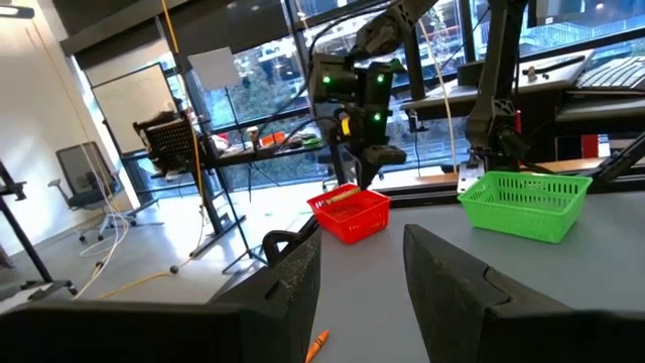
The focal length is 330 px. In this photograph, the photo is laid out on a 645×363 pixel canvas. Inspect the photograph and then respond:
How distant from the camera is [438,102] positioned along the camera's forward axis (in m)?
0.983

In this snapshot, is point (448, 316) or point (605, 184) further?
point (605, 184)

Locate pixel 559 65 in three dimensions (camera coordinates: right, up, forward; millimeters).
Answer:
(716, 365, 985)

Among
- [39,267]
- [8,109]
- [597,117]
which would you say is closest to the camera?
[597,117]

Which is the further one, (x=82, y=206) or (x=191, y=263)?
(x=82, y=206)

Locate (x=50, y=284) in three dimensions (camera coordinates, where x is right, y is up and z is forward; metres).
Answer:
(-2.187, -0.798, 2.569)

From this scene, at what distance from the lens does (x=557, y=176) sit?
1.634ft

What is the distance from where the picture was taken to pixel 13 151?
3316 millimetres

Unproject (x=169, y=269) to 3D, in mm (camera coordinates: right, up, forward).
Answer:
(-1243, -679, 2590)

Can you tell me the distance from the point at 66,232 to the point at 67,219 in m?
0.148

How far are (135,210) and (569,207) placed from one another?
14.225ft

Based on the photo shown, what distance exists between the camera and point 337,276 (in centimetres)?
50.2

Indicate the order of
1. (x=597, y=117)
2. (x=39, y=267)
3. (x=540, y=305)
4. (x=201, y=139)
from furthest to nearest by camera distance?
(x=39, y=267)
(x=201, y=139)
(x=597, y=117)
(x=540, y=305)

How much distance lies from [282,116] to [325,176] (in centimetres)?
79.5

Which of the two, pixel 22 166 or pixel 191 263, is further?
pixel 22 166

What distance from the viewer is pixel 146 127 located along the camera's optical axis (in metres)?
2.286

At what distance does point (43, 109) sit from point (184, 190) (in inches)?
66.03

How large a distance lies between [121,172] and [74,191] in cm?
49.9

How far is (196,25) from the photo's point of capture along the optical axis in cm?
333.2

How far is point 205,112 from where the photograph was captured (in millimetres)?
3627

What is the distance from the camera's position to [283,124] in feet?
11.573

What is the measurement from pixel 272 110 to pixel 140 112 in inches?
58.35

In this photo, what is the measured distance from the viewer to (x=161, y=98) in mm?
3501
